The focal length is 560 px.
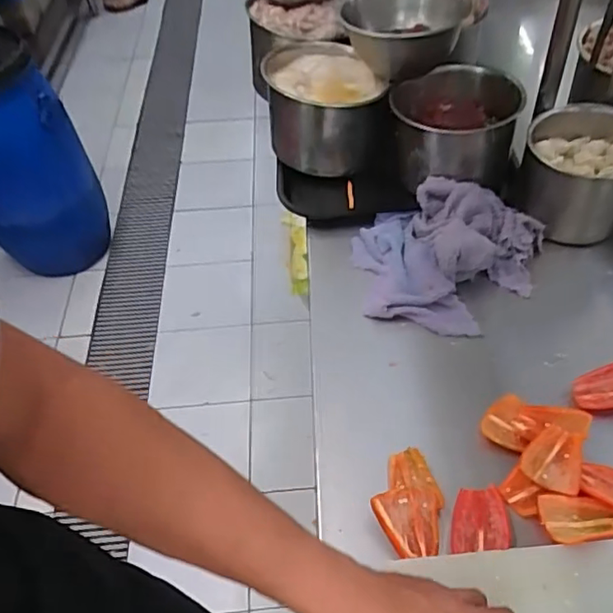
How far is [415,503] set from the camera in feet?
1.645

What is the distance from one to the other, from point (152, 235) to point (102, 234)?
176mm

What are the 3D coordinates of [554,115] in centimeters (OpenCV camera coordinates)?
(32.5, -24.1, 75.6)

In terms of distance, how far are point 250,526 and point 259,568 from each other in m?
0.028

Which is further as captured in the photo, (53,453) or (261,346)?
(261,346)

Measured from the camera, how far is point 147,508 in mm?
337

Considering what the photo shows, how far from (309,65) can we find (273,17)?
100 millimetres

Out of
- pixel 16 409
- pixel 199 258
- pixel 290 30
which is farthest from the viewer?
pixel 199 258

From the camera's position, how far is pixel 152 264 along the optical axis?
7.379 ft

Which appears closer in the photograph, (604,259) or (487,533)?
(487,533)

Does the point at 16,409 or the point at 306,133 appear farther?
the point at 306,133

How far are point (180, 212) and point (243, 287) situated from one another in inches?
20.00

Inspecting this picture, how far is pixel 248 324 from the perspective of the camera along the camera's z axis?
6.344ft

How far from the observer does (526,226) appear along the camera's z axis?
0.713m

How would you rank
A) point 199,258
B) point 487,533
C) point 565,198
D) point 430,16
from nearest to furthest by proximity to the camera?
1. point 487,533
2. point 565,198
3. point 430,16
4. point 199,258

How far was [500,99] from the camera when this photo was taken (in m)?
0.825

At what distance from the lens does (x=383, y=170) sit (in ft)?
2.796

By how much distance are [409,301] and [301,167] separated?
1.003ft

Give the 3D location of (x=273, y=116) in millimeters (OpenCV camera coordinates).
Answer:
(-41, -255, 858)

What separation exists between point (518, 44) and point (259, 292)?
1148mm

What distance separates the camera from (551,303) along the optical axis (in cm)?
67.7

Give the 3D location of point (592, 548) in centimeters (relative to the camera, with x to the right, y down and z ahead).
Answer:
(25.1, 21.0, 44.1)

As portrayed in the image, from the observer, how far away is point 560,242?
29.31 inches
